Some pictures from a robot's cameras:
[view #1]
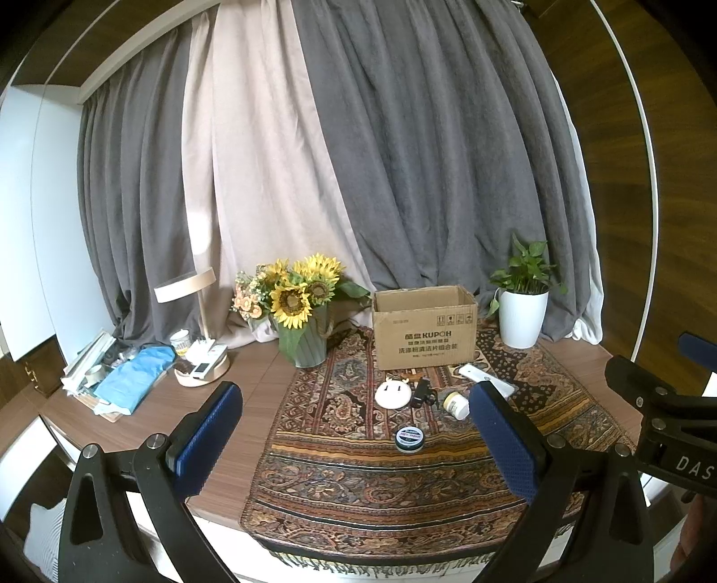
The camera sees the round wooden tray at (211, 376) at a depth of 64.3 cm.
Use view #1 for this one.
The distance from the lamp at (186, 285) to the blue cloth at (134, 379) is 38.9 cm.
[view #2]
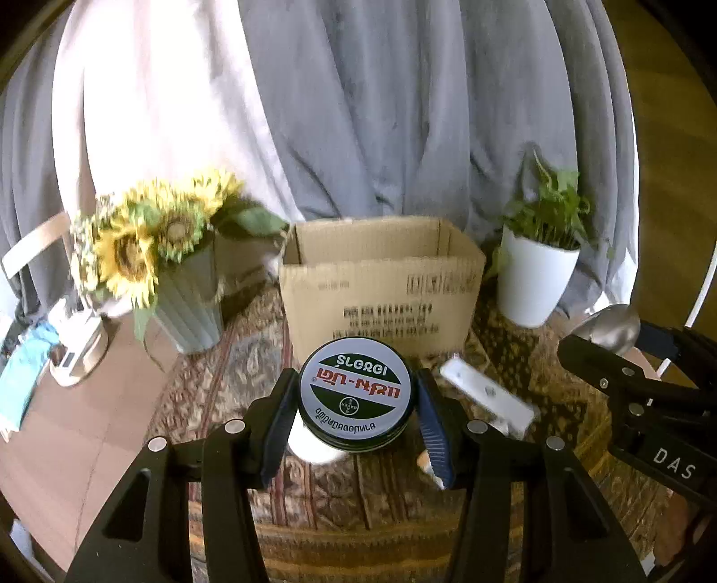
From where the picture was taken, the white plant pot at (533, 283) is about 35.3 cm away.
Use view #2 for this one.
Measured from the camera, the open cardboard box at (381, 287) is 29.1 cm away.
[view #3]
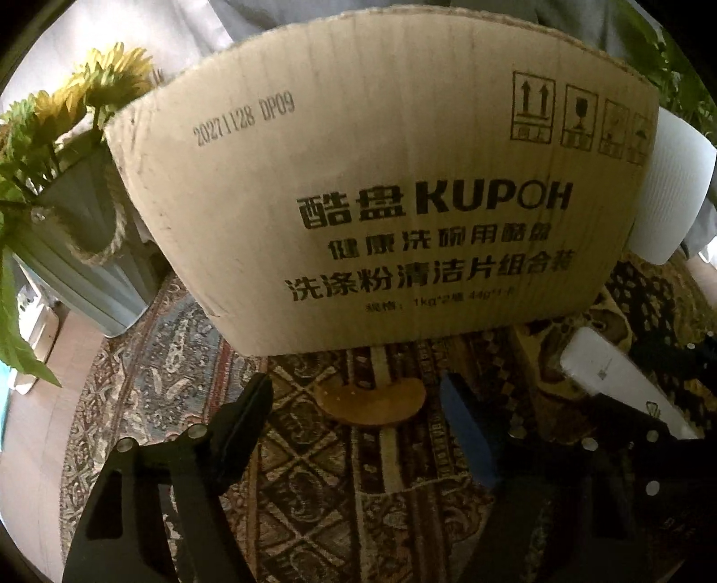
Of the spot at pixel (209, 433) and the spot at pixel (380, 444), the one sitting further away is the spot at pixel (380, 444).
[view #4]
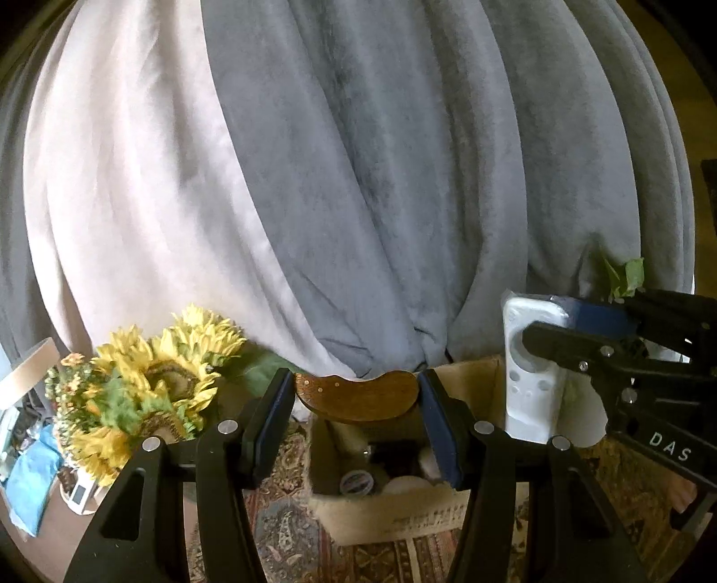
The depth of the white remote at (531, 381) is 12.3 cm.
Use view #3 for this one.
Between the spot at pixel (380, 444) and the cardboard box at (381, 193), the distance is 10.6 cm.
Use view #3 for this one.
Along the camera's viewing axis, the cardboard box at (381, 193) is 8.1 cm out.
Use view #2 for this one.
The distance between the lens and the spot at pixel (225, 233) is 43.4 cm.
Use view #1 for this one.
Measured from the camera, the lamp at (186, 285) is 56.2 cm away.
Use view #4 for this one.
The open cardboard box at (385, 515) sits 19.0 cm from the camera.
